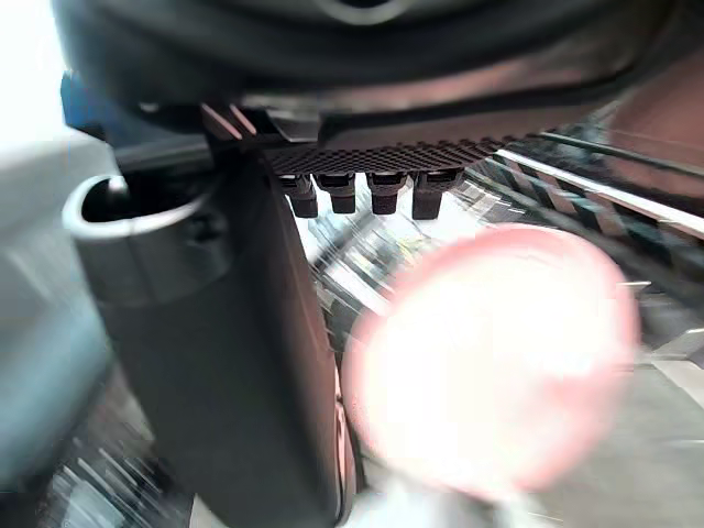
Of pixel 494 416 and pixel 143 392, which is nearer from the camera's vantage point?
pixel 143 392

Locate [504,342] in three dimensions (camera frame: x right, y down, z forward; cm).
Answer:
(10.5, 5.2, 23.9)

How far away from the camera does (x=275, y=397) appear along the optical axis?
62mm

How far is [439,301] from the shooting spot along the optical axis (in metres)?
0.25

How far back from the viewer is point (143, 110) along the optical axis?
4.6 cm

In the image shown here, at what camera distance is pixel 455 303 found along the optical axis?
0.24m

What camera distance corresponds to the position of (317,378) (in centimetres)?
7.3

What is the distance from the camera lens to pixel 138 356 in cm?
5.1

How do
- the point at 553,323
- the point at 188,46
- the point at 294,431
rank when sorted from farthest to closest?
the point at 553,323 > the point at 294,431 > the point at 188,46

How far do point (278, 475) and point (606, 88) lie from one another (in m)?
0.09

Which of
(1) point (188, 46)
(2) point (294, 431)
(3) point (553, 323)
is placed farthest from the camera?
(3) point (553, 323)

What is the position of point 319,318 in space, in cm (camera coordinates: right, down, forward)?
(-1.0, 1.2, 8.4)

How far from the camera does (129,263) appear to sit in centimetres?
4.5

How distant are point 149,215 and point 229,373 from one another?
0.03 meters

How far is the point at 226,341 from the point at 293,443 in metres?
0.03

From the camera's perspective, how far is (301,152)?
0.06 metres

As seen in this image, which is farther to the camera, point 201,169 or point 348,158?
point 348,158

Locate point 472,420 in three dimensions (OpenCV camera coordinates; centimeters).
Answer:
(8.1, 10.7, 23.7)

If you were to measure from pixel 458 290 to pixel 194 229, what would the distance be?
222 mm

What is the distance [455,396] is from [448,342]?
0.126ft

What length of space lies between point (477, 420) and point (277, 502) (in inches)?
8.05

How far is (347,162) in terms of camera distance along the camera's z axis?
0.248 ft
